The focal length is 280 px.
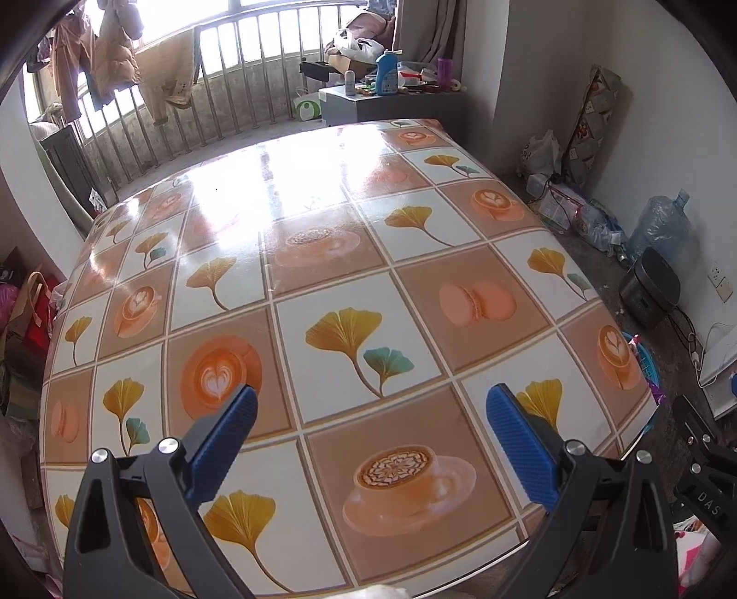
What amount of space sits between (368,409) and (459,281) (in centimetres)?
12.0

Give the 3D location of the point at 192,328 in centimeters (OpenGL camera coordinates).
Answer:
(-14.0, -1.5, -19.4)

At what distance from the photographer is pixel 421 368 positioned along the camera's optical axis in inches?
6.85

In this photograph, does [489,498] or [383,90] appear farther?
[383,90]

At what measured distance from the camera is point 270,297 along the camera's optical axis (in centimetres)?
21.0

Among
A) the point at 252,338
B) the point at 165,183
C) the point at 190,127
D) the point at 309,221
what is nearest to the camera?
the point at 252,338

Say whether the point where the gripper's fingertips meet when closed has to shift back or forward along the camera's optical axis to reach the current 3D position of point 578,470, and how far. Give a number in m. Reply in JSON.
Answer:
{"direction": "back", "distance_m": 0.079}

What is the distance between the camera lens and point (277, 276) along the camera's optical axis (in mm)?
221

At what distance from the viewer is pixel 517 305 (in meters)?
0.200

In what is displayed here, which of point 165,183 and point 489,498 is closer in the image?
point 489,498

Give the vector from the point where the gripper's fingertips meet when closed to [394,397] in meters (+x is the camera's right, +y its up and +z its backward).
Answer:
(0.016, -0.017, -0.033)

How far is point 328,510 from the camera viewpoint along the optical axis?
125 millimetres

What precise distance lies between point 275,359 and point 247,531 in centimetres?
11.4

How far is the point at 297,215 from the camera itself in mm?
269

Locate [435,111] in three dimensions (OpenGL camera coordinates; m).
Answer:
(0.280, 0.843, -0.967)

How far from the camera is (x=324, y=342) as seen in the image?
18.6cm

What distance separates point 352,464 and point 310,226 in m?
0.207

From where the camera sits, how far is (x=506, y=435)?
0.286 feet

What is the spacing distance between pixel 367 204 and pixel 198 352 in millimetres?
208

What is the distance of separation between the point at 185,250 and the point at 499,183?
0.373 m

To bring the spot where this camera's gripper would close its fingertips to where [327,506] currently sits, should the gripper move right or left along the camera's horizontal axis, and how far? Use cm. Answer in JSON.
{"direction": "left", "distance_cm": 2.3}

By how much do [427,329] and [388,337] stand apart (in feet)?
0.090

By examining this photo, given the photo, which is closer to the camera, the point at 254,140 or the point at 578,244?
the point at 578,244

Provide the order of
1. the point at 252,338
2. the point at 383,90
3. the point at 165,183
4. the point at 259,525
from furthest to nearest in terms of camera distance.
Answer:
the point at 383,90 > the point at 165,183 > the point at 252,338 > the point at 259,525

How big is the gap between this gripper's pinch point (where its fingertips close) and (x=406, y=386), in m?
0.045

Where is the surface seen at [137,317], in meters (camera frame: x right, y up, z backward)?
(-0.219, -0.006, -0.202)

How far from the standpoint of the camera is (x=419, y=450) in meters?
0.144
